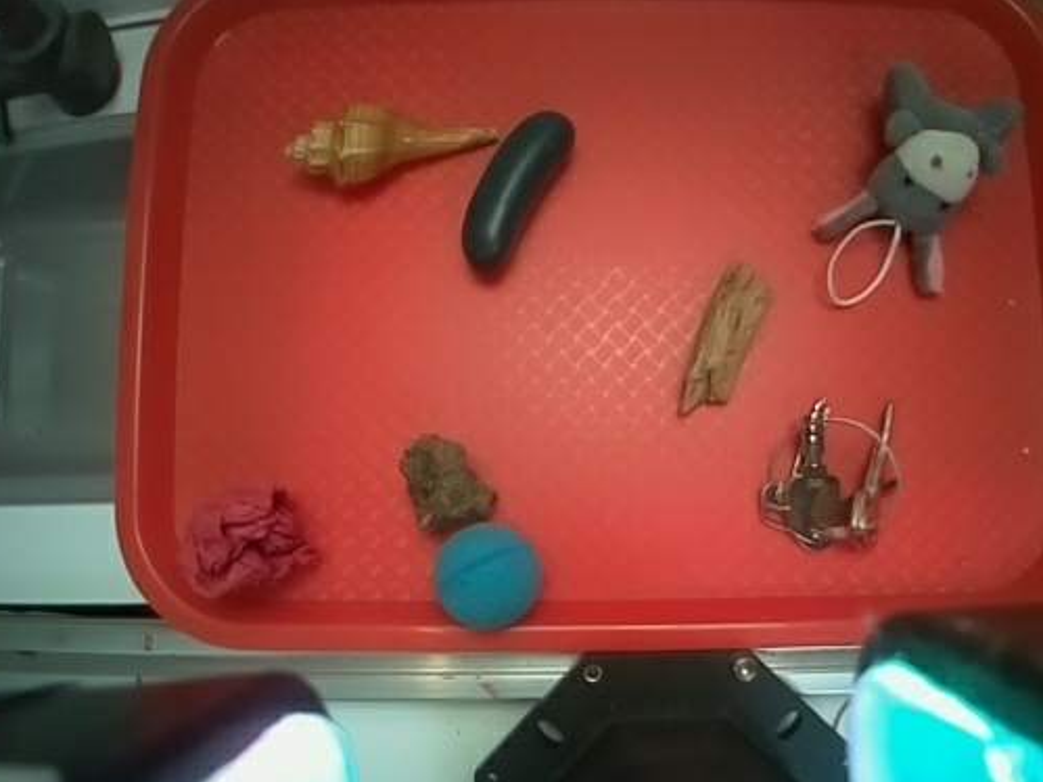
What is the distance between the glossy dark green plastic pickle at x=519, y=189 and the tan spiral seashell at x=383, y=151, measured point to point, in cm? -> My estimate is 5.8 cm.
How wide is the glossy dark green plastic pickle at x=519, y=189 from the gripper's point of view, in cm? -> Something like 2.4 cm.
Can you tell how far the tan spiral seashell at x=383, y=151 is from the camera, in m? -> Around 0.267 m.
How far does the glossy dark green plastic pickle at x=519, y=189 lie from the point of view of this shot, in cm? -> It's 26.3 cm away.
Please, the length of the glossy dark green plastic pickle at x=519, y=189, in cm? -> I'd guess 6.8 cm.
